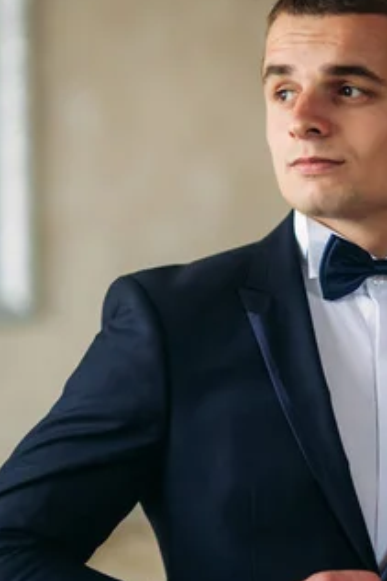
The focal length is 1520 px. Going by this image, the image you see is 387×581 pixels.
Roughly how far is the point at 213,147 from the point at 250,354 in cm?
214

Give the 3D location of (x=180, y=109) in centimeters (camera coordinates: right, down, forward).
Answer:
(-3, -42, 356)

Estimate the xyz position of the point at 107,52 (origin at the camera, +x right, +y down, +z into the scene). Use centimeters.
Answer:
(-20, -55, 354)

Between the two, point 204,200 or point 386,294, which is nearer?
point 386,294

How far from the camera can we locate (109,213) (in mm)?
3542

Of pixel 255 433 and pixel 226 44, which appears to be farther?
pixel 226 44

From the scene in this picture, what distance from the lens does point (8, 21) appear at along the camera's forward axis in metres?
3.50

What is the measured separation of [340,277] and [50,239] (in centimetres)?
207

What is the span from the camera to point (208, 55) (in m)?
3.57

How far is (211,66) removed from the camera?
3570 mm

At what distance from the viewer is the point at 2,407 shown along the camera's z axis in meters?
3.50

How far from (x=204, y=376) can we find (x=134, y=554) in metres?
1.89

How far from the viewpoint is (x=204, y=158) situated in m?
3.57

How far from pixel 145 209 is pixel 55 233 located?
0.22 metres

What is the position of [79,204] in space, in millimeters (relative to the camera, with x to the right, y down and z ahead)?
(-263, -200, 3538)

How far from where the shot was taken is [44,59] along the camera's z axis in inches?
139

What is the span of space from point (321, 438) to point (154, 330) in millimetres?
189

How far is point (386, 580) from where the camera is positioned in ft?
4.63

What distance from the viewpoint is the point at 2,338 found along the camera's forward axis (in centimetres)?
351

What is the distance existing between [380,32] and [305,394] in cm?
36

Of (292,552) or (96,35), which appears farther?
(96,35)
